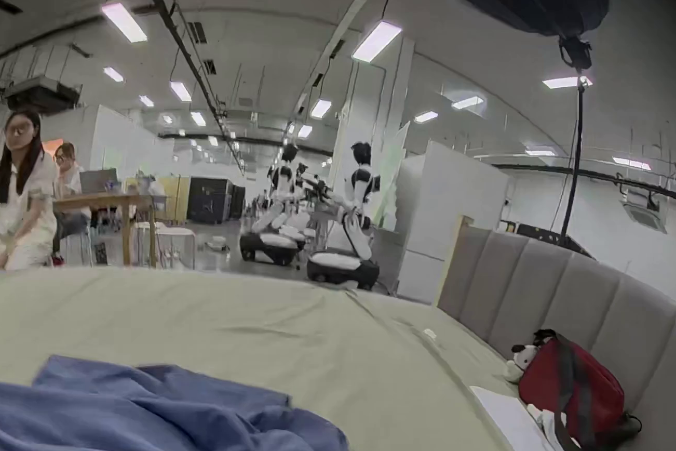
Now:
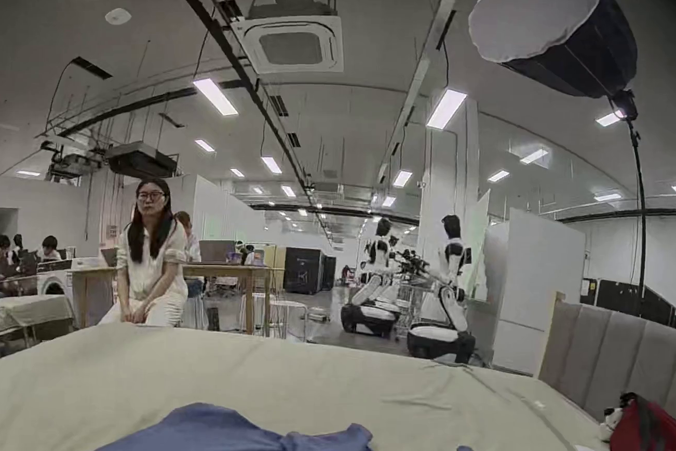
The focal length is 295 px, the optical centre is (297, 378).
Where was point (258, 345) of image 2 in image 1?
[104, 275]
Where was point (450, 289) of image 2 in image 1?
[355, 216]
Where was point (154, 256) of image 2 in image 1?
[19, 193]
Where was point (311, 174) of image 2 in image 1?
[225, 102]
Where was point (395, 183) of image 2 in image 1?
[313, 114]
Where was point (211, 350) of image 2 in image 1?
[51, 287]
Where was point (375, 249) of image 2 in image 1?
[278, 174]
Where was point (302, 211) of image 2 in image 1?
[213, 140]
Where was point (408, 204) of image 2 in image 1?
[325, 136]
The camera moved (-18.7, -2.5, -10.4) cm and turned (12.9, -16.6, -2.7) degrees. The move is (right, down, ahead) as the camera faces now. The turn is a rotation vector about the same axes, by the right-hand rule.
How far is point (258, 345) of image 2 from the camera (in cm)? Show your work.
In image 1: (104, 275)
Lens distortion: too large to triangulate
Depth ≈ 102.5 cm
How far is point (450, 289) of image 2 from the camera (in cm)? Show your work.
In image 1: (355, 216)
Lens distortion: too large to triangulate
Depth ≈ 266.9 cm
